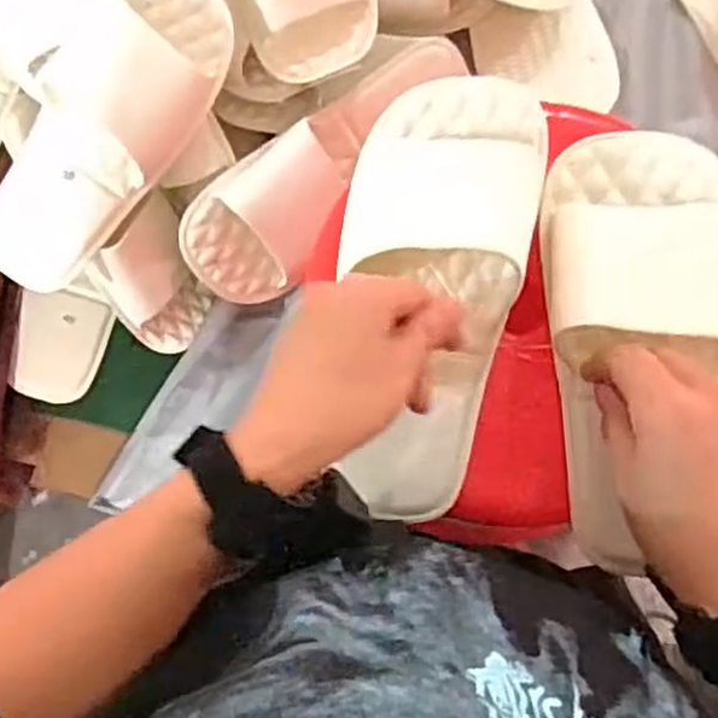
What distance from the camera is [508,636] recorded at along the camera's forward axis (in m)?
0.319

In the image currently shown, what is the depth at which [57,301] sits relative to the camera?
72.3cm

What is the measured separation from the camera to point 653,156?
506 mm

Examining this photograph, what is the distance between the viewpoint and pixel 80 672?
342 millimetres

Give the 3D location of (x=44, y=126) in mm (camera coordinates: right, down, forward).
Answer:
(-241, -174, 624)

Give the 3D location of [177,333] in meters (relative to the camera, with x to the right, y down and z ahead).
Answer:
(-0.163, -0.020, 0.728)

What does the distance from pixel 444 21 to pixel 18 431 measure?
51.8cm

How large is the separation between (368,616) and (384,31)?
0.582 metres

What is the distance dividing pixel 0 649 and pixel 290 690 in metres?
0.169

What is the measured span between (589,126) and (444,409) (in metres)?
0.188

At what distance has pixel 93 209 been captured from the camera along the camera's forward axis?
0.640 metres

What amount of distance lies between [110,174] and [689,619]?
1.611ft

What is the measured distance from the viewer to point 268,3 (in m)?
0.625

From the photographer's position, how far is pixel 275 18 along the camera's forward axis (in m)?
0.629

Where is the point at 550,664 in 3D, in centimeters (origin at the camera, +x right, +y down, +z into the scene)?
(6.9, 11.4, 31.2)

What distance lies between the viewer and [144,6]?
614mm

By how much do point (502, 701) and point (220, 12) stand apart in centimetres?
52.1

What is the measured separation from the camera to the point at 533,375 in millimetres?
491
